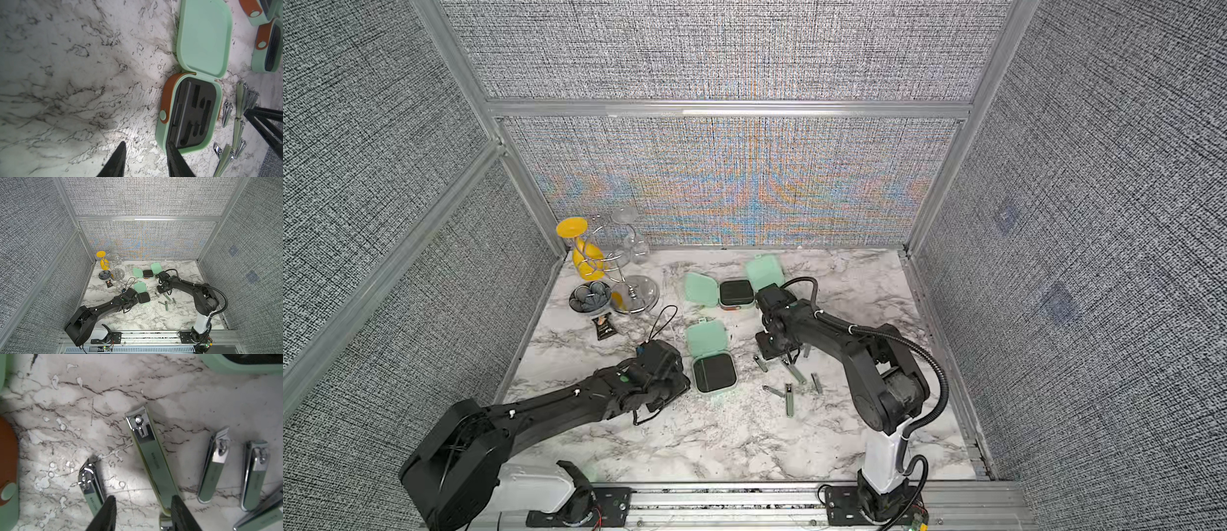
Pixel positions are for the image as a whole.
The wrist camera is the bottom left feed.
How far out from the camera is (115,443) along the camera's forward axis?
0.389ft

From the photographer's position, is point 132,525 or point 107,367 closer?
point 107,367

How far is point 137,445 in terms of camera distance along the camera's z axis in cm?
10.6

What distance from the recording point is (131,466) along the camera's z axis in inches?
4.84

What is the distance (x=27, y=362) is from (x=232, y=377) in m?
0.15

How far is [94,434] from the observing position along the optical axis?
11.7 centimetres

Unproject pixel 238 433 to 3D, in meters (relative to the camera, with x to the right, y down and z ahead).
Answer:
(0.075, -0.007, 0.111)

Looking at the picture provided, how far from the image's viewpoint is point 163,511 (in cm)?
12.9

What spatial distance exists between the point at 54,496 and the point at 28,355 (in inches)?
4.24

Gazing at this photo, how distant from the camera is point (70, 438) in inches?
4.69

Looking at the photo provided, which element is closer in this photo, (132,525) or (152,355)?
(152,355)

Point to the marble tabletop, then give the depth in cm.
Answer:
(99, 375), 10.5 cm

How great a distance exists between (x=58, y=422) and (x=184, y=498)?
118 millimetres

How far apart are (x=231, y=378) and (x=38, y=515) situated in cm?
19.1

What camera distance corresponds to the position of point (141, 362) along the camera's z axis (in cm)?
10.1

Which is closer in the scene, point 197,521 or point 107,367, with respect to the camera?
point 107,367

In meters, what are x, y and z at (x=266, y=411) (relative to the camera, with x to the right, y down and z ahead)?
(0.094, -0.022, 0.105)

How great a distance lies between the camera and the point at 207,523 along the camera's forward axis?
0.436ft
